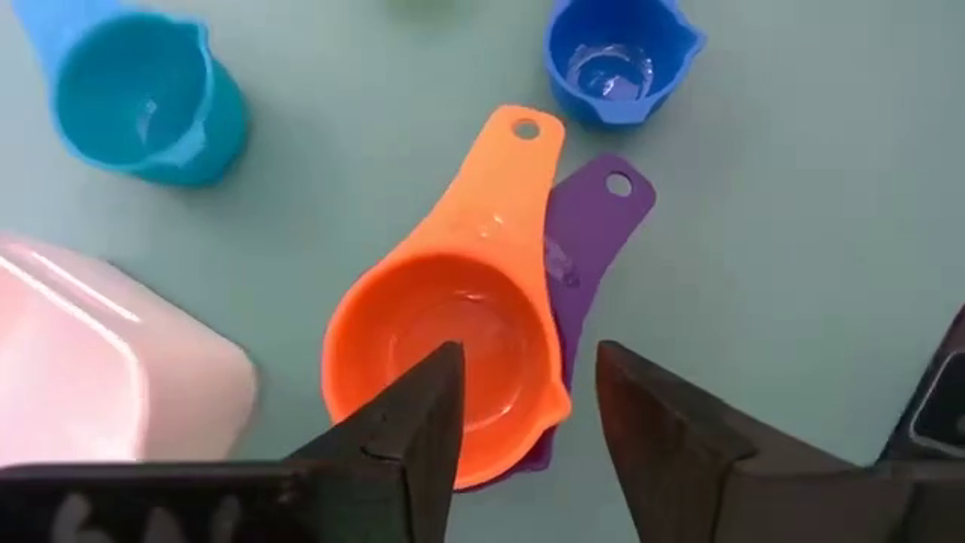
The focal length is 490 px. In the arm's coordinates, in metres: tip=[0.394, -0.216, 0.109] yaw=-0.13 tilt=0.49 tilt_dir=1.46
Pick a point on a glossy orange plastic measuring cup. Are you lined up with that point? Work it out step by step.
Glossy orange plastic measuring cup: pixel (454, 288)
Going straight down, the gripper lands at: (520, 357)
Offset right in the picture ≈ -0.022 m
Offset up in the picture ≈ 0.023 m
Picture right, in the arm's axes = (cos(yaw), sin(yaw)) = (cos(-0.13), sin(-0.13)) = (0.992, -0.130)
Picture up, in the arm's axes = (-sin(yaw), cos(yaw)) = (0.130, 0.992)
Move = offset right × picture right + offset up × picture up = -0.022 × (0.992, -0.130) + 0.023 × (0.130, 0.992) = (-0.019, 0.026) m
New position = tip + move = (0.394, -0.216) + (-0.019, 0.026) = (0.375, -0.190) m
Distance to move = √((-0.019)² + 0.026²) = 0.032 m
Lined up (within 0.02 m)? 0.032 ≥ 0.02, so no
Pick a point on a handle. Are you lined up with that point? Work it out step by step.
Handle: pixel (52, 35)
Going straight down, the gripper lands at: (520, 357)
Offset right in the picture ≈ -0.200 m
Offset up in the picture ≈ 0.138 m
Picture right, in the arm's axes = (cos(yaw), sin(yaw)) = (cos(-0.13), sin(-0.13)) = (0.992, -0.130)
Picture up, in the arm's axes = (-sin(yaw), cos(yaw)) = (0.130, 0.992)
Move = offset right × picture right + offset up × picture up = -0.200 × (0.992, -0.130) + 0.138 × (0.130, 0.992) = (-0.180, 0.163) m
New position = tip + move = (0.394, -0.216) + (-0.180, 0.163) = (0.214, -0.053) m
Distance to move = √((-0.180)² + 0.163²) = 0.243 m
Lined up (within 0.02 m)? 0.243 ≥ 0.02, so no
